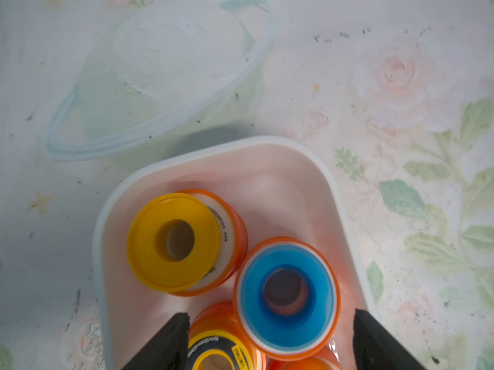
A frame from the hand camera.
With the gripper as reference, the blue sealing tape roll @ <287, 336> sits to the right.
The camera sees the blue sealing tape roll @ <287, 336> at a depth of 139 millimetres.
In the gripper frame, the vertical correction needed to align with the blue sealing tape roll @ <287, 336> is 53 millimetres down.
